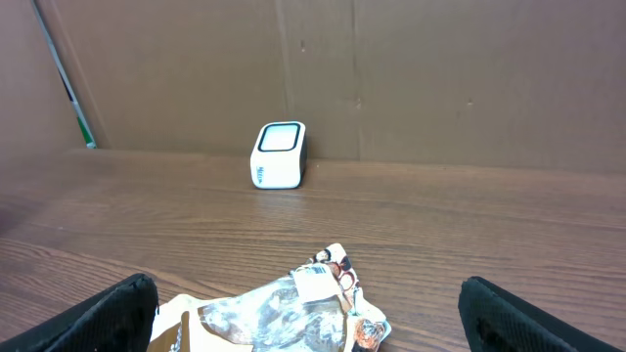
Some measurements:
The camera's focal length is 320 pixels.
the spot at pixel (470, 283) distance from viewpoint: 0.090 meters.
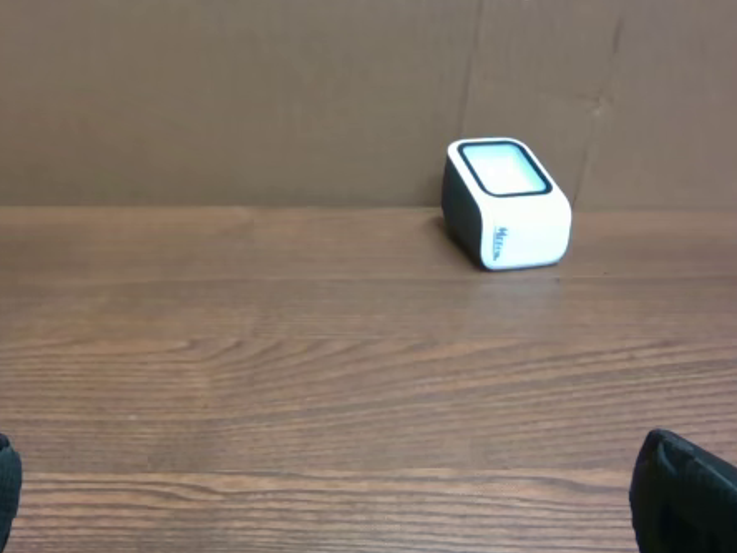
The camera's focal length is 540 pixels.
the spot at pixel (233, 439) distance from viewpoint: 0.314 meters.
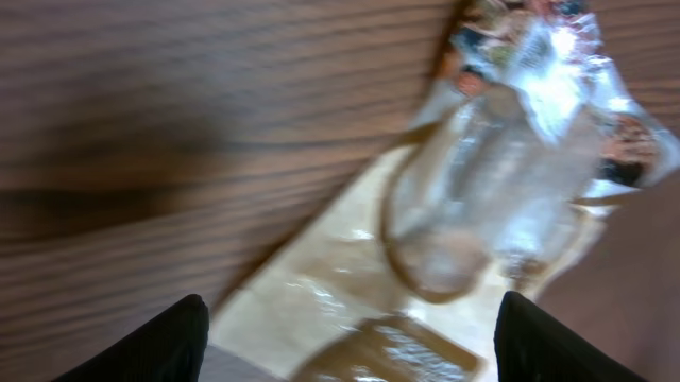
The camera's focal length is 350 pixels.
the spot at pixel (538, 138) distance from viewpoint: 0.168 meters.
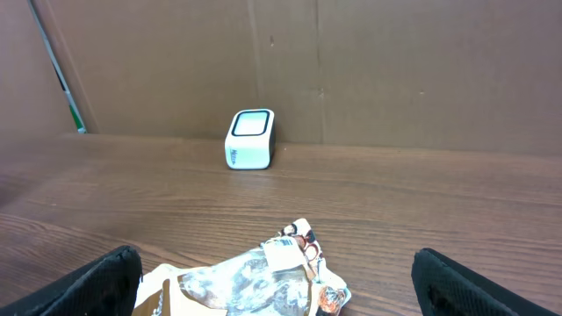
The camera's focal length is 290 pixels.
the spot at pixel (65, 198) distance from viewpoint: 0.537 meters.
